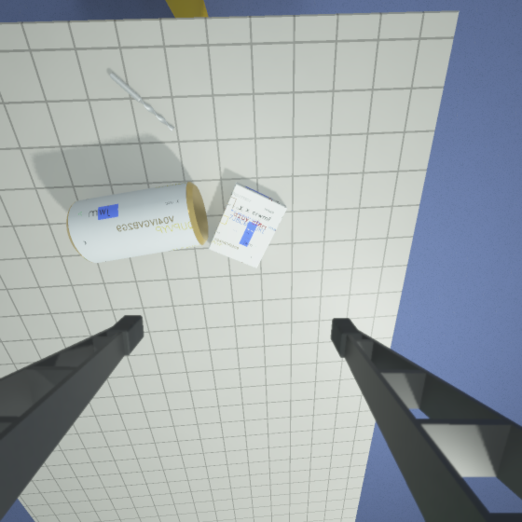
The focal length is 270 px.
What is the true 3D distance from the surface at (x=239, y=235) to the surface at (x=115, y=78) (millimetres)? 189
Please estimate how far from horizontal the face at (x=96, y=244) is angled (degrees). 10
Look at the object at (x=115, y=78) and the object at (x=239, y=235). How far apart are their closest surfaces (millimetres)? 82
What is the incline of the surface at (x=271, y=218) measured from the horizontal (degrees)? 0
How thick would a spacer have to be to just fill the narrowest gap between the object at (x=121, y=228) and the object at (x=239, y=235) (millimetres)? 8
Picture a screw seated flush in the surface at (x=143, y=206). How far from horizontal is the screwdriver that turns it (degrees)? 50
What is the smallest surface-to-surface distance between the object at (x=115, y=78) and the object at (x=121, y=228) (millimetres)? 53
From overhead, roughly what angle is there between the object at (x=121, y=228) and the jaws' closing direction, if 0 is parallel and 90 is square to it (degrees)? 10
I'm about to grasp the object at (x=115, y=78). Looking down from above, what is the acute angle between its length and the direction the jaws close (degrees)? 41
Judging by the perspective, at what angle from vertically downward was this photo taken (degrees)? 24
